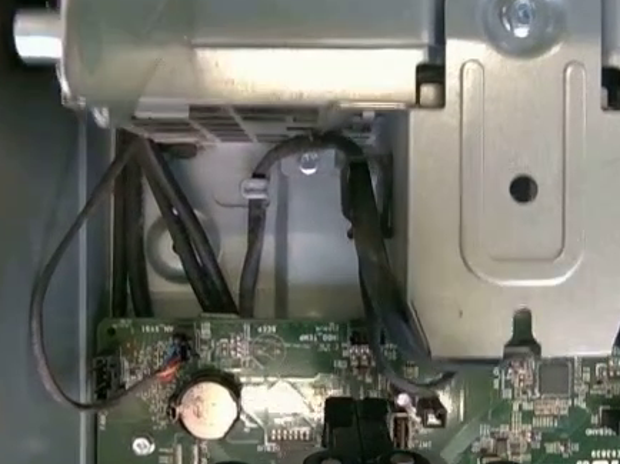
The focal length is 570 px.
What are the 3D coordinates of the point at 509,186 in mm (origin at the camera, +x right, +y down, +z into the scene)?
(42, -10, 117)

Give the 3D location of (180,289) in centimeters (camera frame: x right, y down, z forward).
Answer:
(-4.9, 2.1, 21.6)

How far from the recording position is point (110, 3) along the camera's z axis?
0.227 ft

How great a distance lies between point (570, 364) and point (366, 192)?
0.120m

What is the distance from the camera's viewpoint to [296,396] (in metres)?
0.203

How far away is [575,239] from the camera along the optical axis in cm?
11.8

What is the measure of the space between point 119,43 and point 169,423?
161mm

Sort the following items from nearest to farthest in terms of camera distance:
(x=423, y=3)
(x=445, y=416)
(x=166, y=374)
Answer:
(x=423, y=3) → (x=166, y=374) → (x=445, y=416)

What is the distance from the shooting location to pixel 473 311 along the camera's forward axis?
0.118 metres

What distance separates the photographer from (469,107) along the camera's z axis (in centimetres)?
11.6

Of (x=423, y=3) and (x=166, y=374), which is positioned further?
(x=166, y=374)

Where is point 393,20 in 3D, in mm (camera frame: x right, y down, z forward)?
(17, -44, 115)

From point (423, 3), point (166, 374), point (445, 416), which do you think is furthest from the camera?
point (445, 416)

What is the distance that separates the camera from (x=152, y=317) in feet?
0.709

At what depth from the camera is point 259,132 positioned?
170 mm

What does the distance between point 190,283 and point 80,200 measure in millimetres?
49

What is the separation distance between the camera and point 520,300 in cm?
11.8

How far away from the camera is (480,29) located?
11.5 centimetres

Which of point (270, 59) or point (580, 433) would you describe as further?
point (580, 433)

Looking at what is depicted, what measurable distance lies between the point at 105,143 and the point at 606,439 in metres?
0.209

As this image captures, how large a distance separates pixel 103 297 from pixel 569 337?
0.510ft

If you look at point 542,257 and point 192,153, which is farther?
point 192,153

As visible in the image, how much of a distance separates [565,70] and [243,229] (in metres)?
0.132
